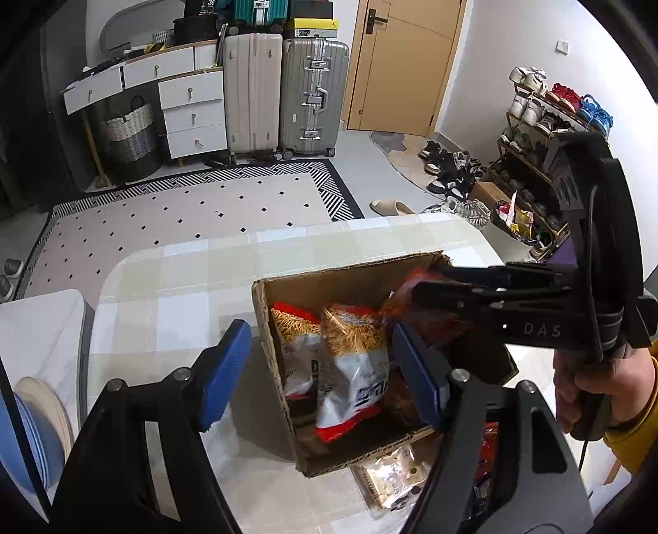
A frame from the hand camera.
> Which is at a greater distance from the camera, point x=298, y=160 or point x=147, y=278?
Point x=298, y=160.
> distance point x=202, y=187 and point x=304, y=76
1.03 m.
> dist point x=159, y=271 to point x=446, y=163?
2.28 m.
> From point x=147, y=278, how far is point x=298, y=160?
1.71 m.
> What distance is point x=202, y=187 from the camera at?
1.55 m.
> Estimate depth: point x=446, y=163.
1.96 m.
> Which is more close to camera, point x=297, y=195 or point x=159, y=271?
Point x=159, y=271.
